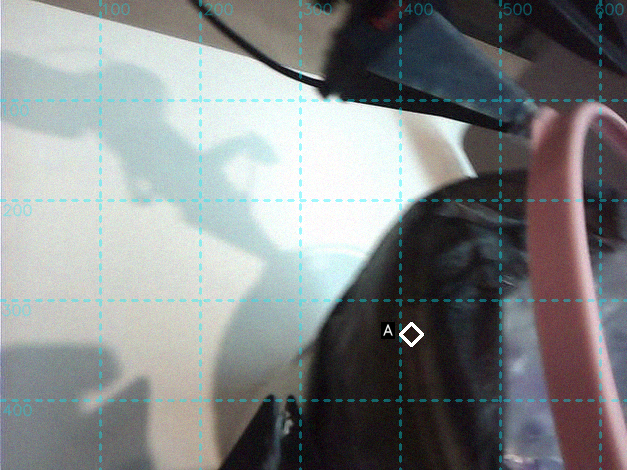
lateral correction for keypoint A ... right
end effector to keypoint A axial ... 6 centimetres
